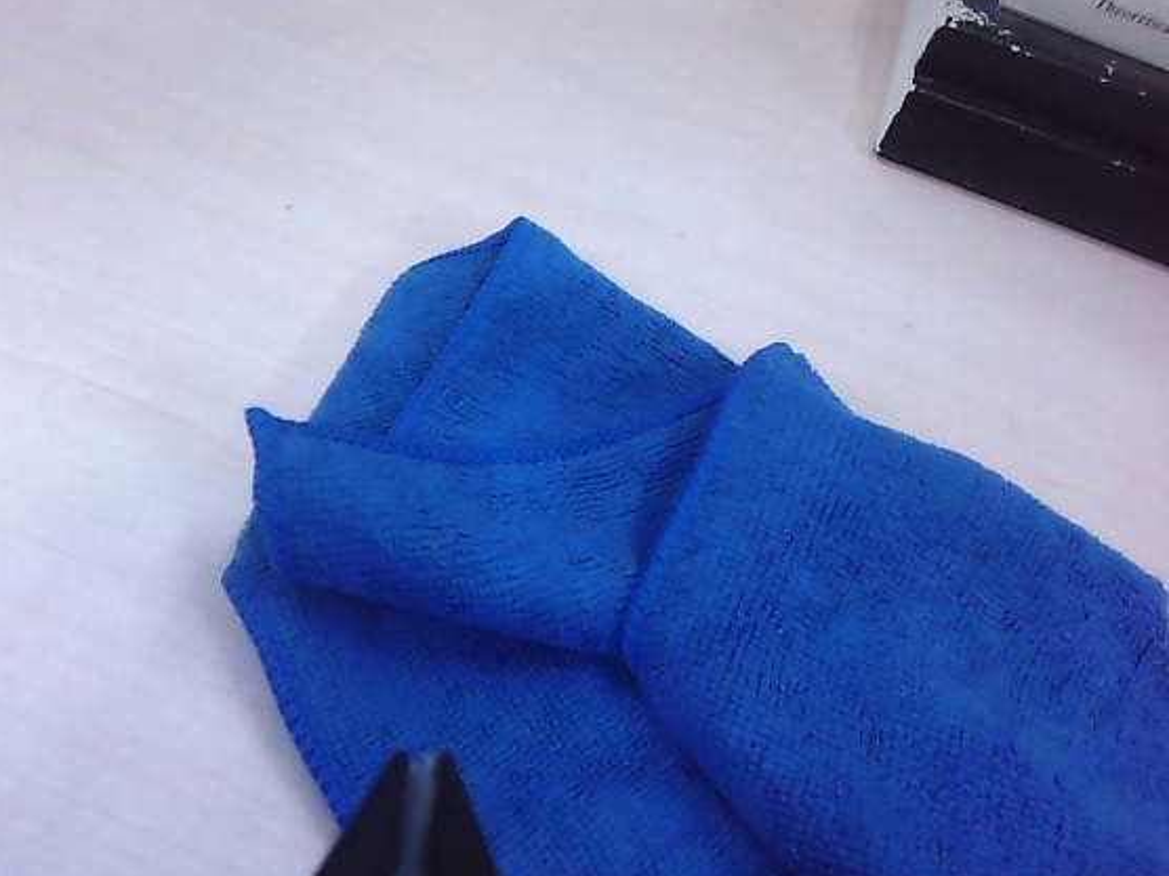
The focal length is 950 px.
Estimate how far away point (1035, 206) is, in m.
0.335
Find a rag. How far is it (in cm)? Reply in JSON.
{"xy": [705, 603], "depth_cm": 18.1}
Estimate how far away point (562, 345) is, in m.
0.232
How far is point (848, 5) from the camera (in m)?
0.417
